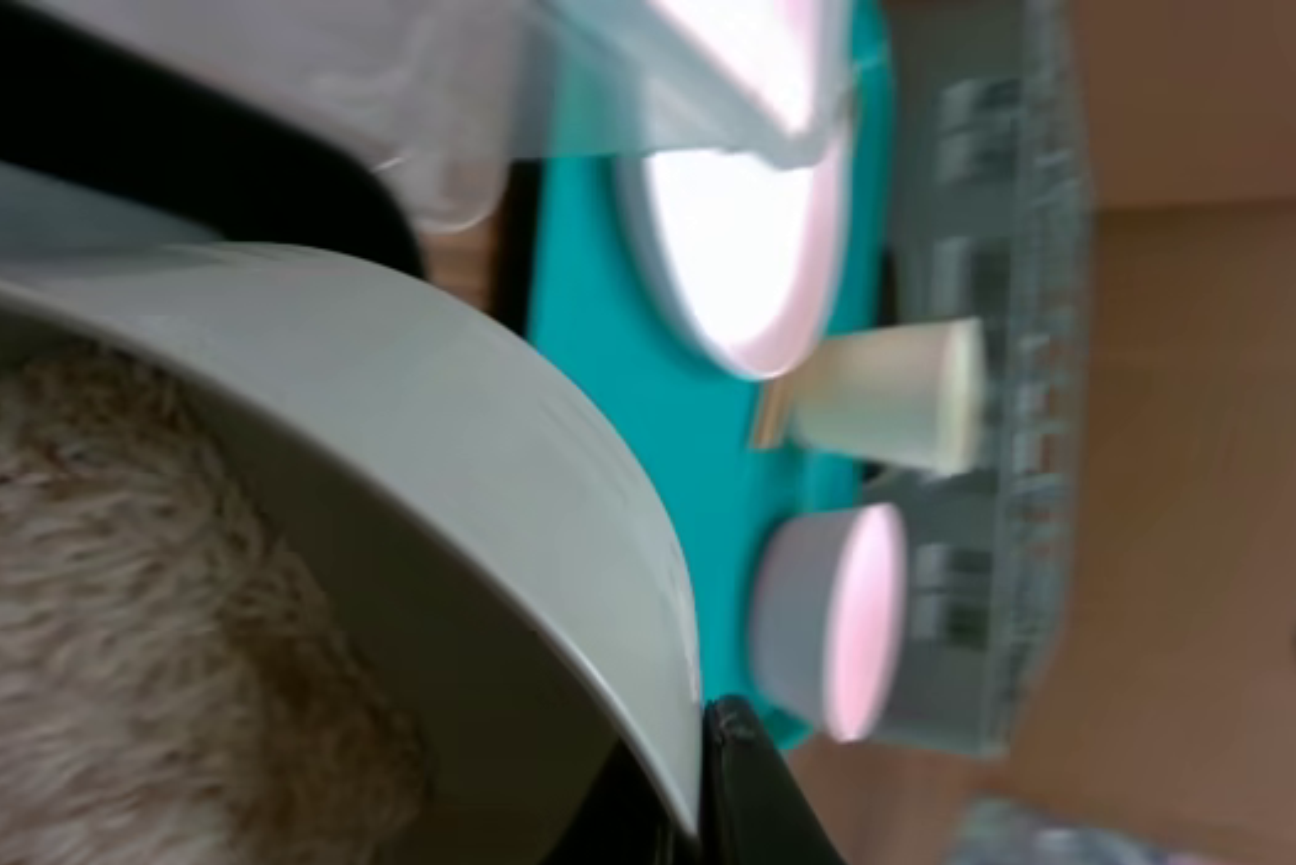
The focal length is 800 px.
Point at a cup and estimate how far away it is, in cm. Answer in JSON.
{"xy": [829, 580], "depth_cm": 36.9}
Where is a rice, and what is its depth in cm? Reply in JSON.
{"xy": [161, 740], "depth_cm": 10.6}
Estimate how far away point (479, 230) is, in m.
0.223
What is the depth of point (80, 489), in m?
0.098
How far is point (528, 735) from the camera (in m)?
0.122
